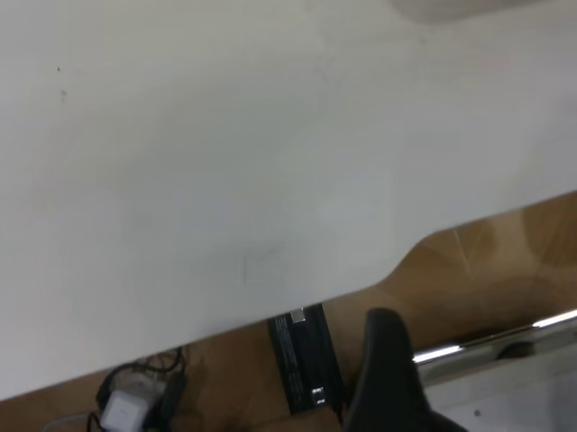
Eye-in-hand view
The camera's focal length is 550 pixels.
**Question:** Pixel (197,374) and pixel (17,30): which of them is farther from the lens?
**Answer:** pixel (197,374)

**Question:** What's the z-distance of pixel (451,32) from the camera?
**Answer:** approximately 43 cm

**Question:** What distance separates pixel (272,153) from the camera?
**Answer:** approximately 41 cm

**Question:** From the camera, how far is pixel (160,208)?
**Answer:** approximately 41 cm

**Question:** What's the distance from my viewpoint to pixel (424,15)?
**Answer:** approximately 43 cm

**Question:** How far away does pixel (209,205) sit from the point where this was shot?
**Answer:** approximately 41 cm

